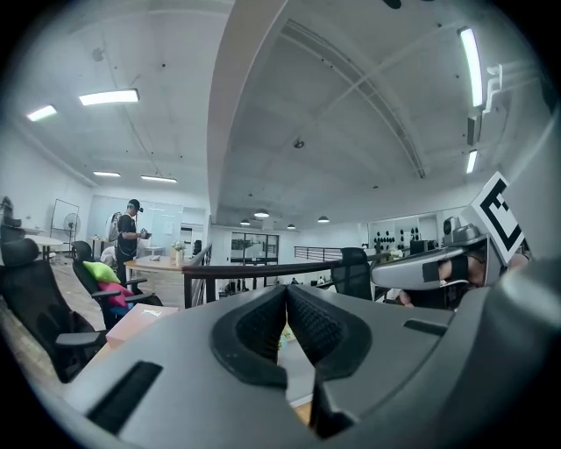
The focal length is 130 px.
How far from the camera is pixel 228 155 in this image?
135.18 inches

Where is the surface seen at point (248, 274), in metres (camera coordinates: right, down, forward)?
(-0.232, 0.360, 0.853)

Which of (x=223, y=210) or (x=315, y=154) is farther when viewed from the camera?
(x=223, y=210)

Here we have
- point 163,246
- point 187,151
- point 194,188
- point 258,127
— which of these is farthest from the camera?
point 194,188

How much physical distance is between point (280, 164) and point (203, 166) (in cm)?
259.8

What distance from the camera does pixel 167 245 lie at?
12.467 feet

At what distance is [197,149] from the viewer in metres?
3.159

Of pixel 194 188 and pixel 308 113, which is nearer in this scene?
pixel 308 113

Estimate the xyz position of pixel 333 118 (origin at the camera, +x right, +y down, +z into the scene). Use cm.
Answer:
(101.6, -206.8, 215.3)

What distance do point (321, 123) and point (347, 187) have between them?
11.315ft

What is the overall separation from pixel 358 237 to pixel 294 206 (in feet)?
12.457

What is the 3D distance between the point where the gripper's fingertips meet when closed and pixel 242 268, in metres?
0.824

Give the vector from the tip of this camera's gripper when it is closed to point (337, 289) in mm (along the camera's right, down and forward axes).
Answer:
(480, 545, 937)

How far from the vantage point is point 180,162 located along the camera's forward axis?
363.0cm

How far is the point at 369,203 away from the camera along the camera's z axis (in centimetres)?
516.1

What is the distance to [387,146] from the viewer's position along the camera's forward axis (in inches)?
102.34

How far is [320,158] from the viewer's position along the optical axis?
3.481 meters

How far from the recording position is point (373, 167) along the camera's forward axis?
354.6 cm

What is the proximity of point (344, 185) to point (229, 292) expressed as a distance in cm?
840.5

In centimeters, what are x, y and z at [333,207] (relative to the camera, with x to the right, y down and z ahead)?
(261.6, -76.3, 653.0)

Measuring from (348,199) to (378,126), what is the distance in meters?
4.045

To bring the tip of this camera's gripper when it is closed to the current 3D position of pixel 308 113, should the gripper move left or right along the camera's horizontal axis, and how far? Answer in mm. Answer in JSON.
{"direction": "right", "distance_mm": 483}

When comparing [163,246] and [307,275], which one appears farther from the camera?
[307,275]

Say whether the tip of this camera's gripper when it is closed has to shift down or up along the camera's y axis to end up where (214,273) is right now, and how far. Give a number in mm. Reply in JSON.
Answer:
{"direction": "down", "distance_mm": 265}

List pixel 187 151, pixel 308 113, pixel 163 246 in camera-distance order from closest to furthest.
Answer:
pixel 308 113 → pixel 187 151 → pixel 163 246

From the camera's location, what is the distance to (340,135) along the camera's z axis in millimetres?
2570

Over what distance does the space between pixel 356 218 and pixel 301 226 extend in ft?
10.853
